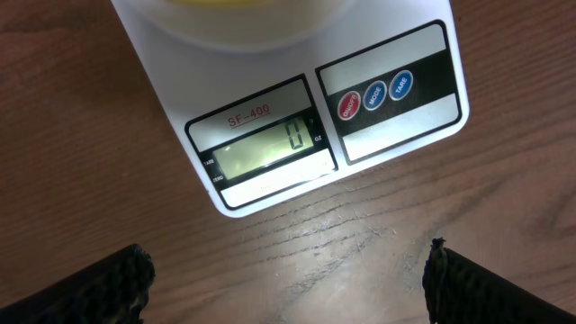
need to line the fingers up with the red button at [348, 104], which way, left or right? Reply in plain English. Confirmed: right.
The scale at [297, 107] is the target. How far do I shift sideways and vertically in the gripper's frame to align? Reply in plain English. In the gripper's frame, pointing the fingers straight at the scale at [297, 107] calls for a shift of 0.005 meters to the right and 0.031 meters up.
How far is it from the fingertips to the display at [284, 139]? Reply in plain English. Around 0.077 meters, I'd say.
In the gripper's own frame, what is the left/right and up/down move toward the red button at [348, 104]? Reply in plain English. Move 0.031 meters to the right and 0.032 meters up.
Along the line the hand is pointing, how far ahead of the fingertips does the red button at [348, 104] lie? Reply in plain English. Still 0.080 meters.
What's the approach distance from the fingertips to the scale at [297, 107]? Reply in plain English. I'd say 0.078 meters.
